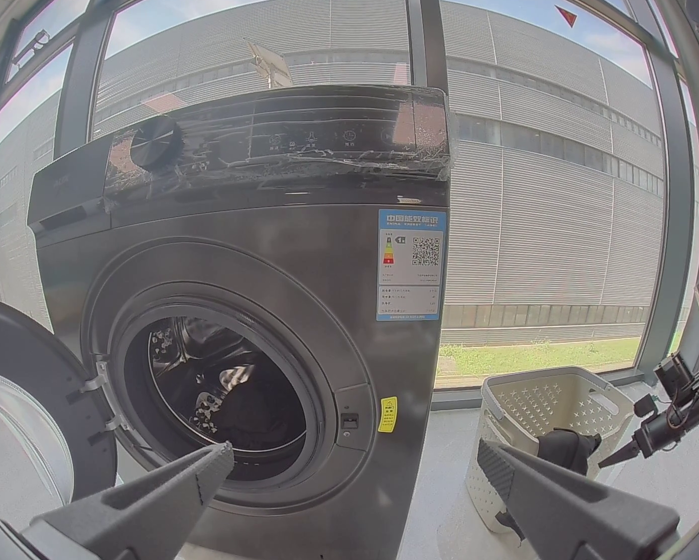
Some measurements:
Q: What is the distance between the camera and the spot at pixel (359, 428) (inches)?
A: 11.6 inches
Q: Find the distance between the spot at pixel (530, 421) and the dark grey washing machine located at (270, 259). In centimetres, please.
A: 83.7 centimetres
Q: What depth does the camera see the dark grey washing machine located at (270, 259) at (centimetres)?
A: 25.4 centimetres
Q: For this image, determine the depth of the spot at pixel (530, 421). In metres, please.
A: 0.612 metres
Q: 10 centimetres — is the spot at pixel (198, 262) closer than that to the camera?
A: no
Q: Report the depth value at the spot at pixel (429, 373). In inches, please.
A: 10.8 inches
